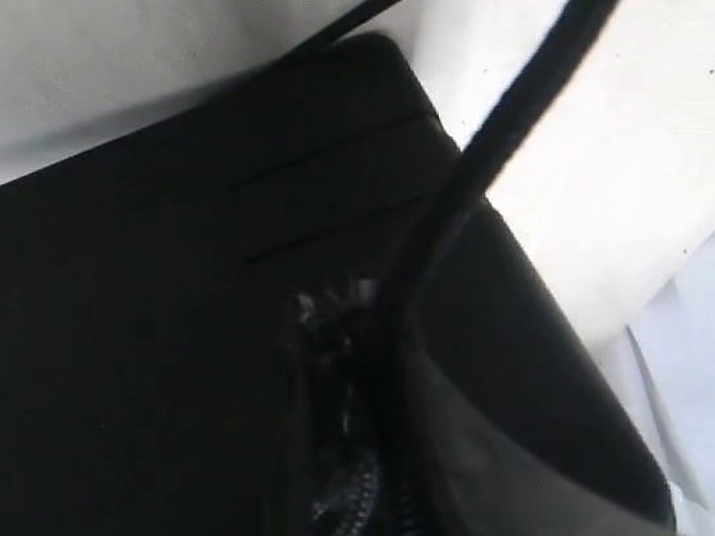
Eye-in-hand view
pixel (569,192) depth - 42.5 centimetres
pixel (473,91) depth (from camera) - 30.8 centimetres
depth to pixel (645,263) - 57.9 centimetres
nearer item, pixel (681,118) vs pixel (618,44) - pixel (618,44)
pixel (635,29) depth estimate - 29.0 centimetres
